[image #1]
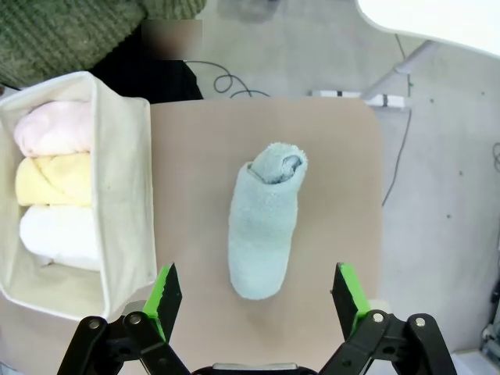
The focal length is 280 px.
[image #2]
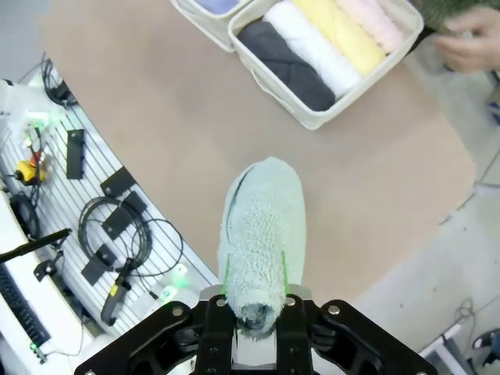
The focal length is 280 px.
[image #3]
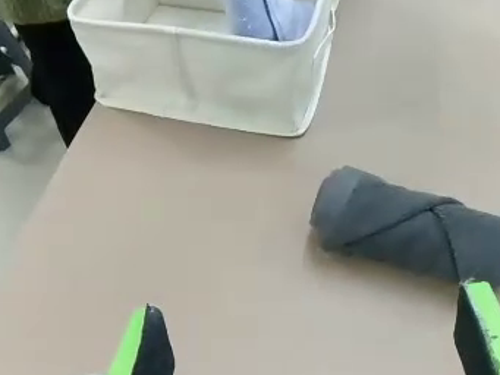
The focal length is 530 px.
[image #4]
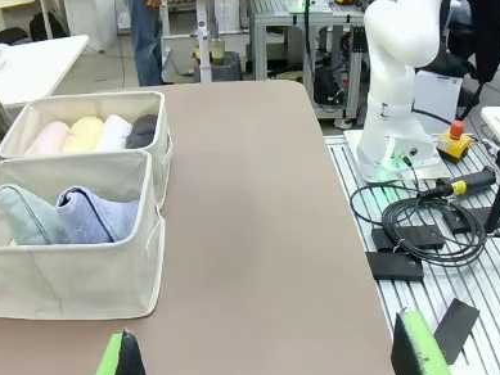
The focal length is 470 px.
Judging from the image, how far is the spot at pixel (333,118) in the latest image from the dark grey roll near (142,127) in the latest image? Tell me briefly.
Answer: Around 220.8 cm, point to point.
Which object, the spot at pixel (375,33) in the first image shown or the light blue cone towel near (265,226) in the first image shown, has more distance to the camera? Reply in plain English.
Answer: Looks like the spot at pixel (375,33) in the first image shown.
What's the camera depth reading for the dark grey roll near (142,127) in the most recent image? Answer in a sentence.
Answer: The depth is 88.3 cm.
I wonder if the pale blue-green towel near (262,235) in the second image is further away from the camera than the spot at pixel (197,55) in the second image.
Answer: no
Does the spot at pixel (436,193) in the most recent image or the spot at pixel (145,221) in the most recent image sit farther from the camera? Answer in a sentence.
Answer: The spot at pixel (436,193) in the most recent image is the farther one.
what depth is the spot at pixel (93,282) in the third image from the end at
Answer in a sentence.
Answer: I'd say 75.7 cm.
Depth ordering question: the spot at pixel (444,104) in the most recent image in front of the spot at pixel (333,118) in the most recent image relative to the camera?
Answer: yes
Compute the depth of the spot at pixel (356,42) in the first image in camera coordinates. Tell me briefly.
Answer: Close to 122.6 cm.
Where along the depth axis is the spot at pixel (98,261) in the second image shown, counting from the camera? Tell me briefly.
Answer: About 73.9 cm.
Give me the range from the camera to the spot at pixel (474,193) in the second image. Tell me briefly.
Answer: Approximately 134.1 cm.
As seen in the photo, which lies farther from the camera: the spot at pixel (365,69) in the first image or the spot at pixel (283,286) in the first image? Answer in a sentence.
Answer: I think the spot at pixel (365,69) in the first image.
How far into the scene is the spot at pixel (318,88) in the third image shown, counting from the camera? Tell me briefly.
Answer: About 64.9 cm.
